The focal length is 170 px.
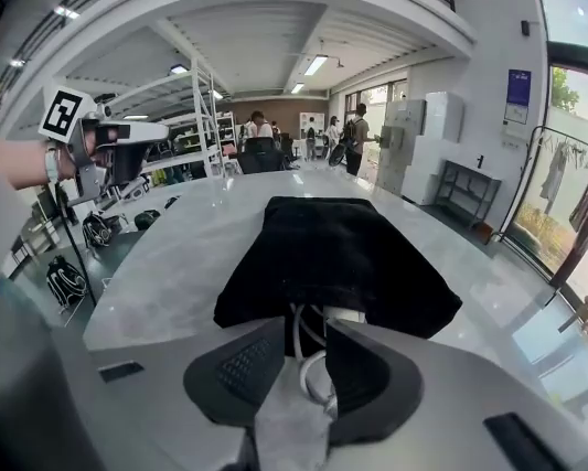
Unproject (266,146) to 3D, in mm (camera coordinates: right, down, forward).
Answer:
(-304, -956, 1667)

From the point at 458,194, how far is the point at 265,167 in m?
2.695

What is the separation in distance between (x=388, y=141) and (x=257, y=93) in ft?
16.375

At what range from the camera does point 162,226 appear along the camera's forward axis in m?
0.343

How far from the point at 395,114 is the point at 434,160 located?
122.4 cm

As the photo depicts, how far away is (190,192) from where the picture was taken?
526 millimetres

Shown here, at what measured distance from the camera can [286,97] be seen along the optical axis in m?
4.894

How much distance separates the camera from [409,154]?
2.195 meters

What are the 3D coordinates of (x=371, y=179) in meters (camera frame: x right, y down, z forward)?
(1.809, -1.345, 3.597)

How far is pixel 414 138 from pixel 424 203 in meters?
1.047

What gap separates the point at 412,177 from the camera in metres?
2.175

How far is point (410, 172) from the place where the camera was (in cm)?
218.6

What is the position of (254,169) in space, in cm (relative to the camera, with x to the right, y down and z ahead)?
(-45.8, -75.4, 182.2)

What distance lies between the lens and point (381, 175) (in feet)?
10.044

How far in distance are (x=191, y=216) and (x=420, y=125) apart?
10.014 feet

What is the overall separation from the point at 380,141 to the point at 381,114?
5.189 feet

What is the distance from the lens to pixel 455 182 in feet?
5.707

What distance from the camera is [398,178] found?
2563 millimetres
